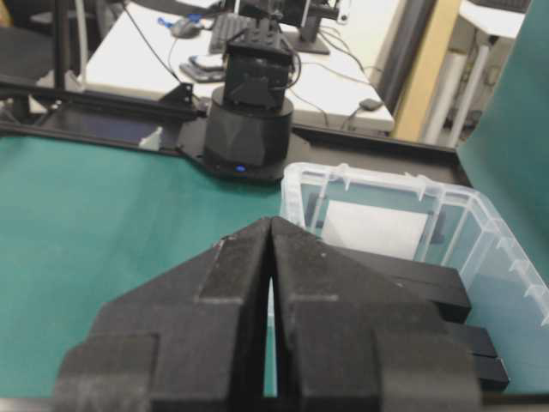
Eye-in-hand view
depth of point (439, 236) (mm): 525
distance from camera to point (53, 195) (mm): 668
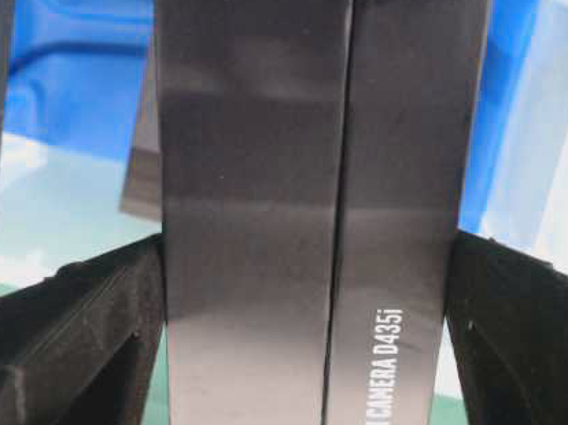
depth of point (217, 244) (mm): 150
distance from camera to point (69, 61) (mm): 461
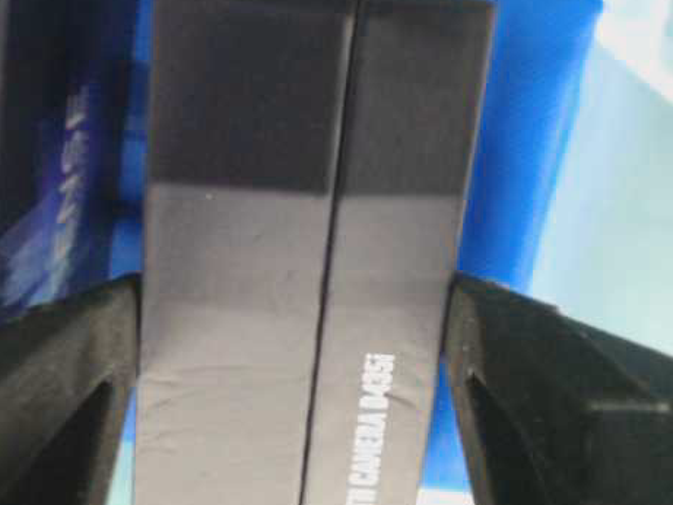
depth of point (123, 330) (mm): 148
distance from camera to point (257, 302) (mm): 147
